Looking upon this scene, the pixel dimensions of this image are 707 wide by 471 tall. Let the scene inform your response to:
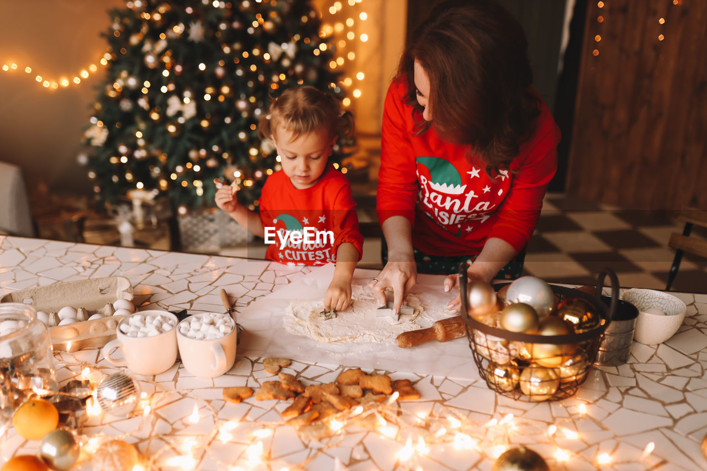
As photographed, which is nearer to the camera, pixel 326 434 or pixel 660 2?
pixel 326 434

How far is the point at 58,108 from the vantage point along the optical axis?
383 cm

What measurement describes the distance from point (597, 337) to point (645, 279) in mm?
2604

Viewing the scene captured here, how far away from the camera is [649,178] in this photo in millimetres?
3998

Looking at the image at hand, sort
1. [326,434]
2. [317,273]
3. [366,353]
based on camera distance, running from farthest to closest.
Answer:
[317,273] → [366,353] → [326,434]

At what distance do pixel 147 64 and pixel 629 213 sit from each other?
144 inches

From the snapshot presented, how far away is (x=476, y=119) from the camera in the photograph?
1.08 meters

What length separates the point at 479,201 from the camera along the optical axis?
1430mm

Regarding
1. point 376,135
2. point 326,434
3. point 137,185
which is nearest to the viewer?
point 326,434

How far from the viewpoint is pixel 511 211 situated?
1.39 meters

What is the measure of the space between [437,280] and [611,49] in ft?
11.8

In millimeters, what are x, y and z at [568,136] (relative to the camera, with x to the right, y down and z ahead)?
(1858, -859, 4434)

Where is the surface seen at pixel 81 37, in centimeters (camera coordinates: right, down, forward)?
(-199, -145, 376)

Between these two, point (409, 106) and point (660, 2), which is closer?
point (409, 106)

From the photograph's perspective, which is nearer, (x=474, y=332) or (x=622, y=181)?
(x=474, y=332)

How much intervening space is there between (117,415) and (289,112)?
33.9 inches

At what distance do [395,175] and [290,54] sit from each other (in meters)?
1.67

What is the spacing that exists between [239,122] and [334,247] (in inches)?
65.7

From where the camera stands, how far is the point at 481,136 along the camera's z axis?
3.80ft

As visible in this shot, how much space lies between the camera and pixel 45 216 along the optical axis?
140 inches

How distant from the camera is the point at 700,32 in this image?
11.4 ft

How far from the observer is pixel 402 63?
1.25m

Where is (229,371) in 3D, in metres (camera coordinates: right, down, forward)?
(-0.23, 0.25, 0.94)
